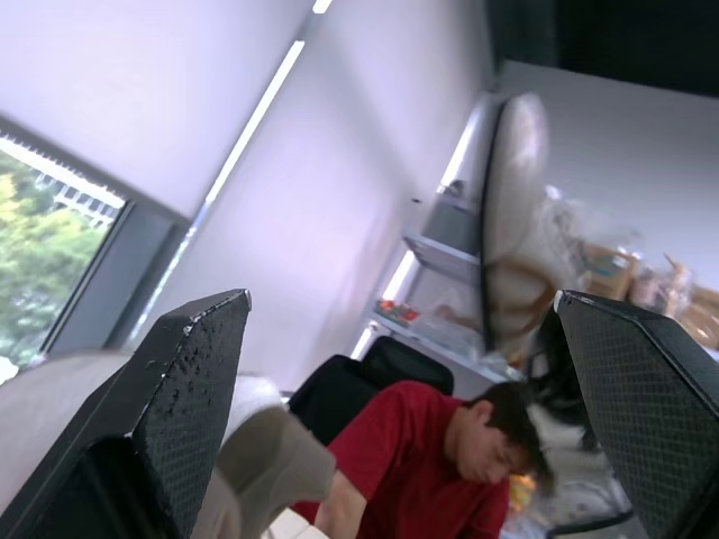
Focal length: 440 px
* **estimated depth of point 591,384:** 0.089 metres
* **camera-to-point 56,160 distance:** 0.830 metres
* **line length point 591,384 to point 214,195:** 1.164 metres
